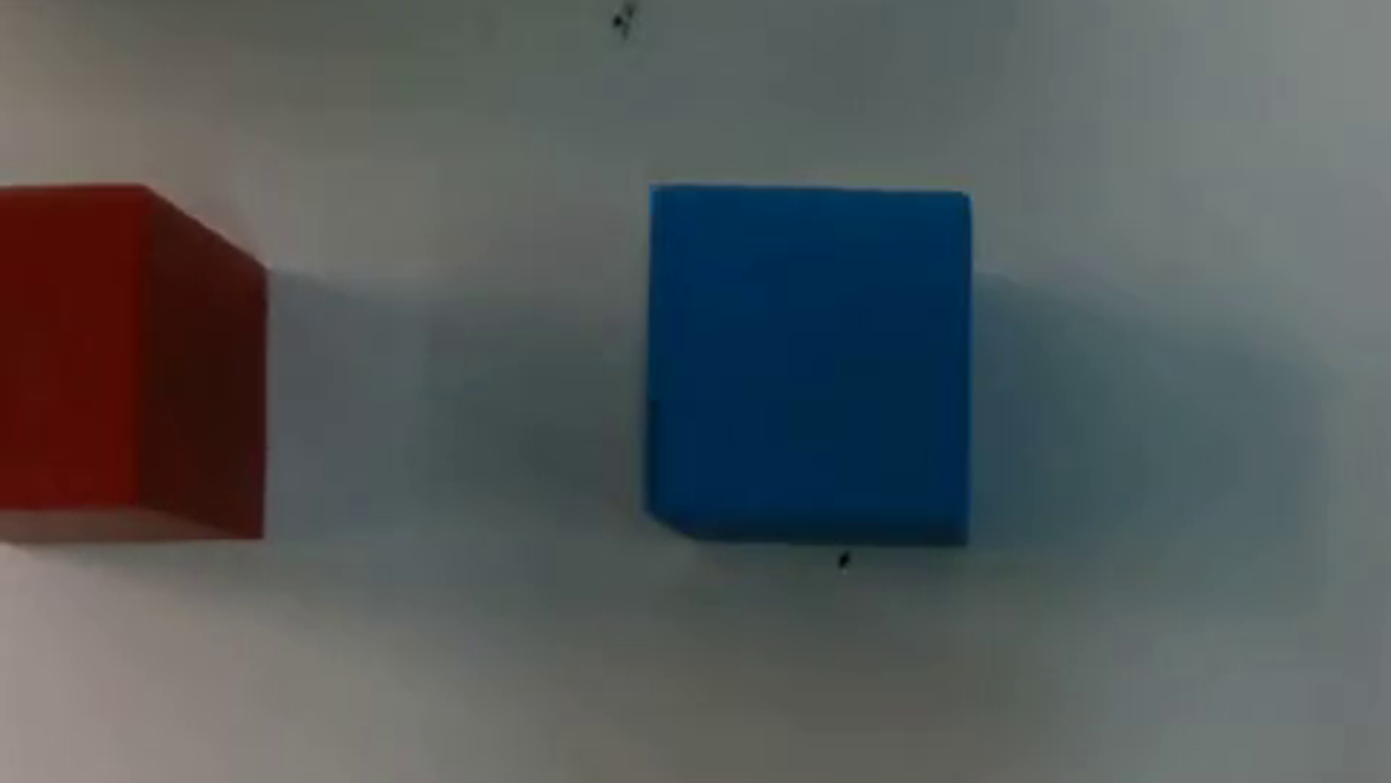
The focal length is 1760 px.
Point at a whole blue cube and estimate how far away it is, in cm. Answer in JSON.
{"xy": [812, 355], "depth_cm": 26.8}
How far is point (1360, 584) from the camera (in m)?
0.31
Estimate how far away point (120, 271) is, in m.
0.27
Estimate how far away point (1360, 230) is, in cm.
32.0
